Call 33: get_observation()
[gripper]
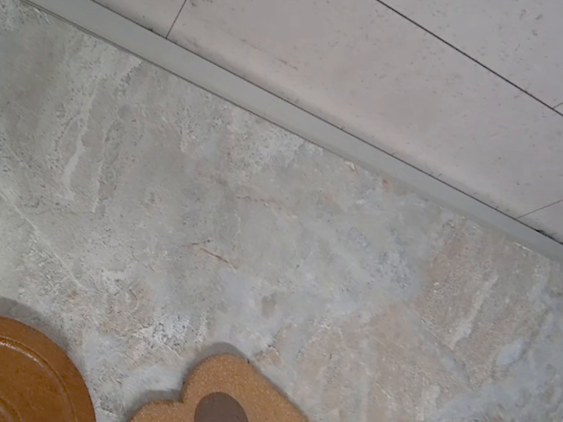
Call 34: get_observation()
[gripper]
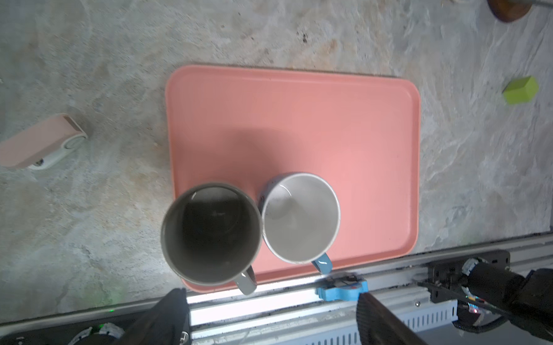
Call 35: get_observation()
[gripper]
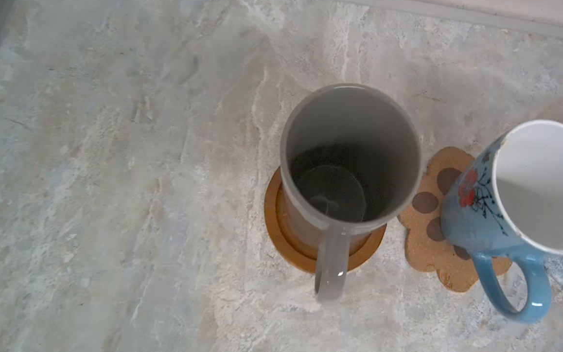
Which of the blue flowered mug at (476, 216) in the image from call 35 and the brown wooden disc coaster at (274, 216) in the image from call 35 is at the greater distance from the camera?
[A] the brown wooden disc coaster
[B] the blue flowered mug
[A]
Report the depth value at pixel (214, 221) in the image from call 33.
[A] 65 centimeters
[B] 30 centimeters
[B]
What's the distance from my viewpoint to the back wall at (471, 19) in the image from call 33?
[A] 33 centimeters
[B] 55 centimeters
[A]
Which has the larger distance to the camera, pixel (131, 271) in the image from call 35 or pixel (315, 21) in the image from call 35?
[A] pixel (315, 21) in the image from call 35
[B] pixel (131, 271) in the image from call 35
[A]
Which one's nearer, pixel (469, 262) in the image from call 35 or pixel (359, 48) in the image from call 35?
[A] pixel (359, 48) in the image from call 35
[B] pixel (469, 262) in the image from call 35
[B]
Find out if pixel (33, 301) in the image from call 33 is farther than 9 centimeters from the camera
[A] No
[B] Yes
[B]
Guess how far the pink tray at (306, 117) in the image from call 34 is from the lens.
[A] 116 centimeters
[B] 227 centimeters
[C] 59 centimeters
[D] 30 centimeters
[D]
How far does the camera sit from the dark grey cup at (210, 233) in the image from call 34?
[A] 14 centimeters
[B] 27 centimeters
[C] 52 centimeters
[B]
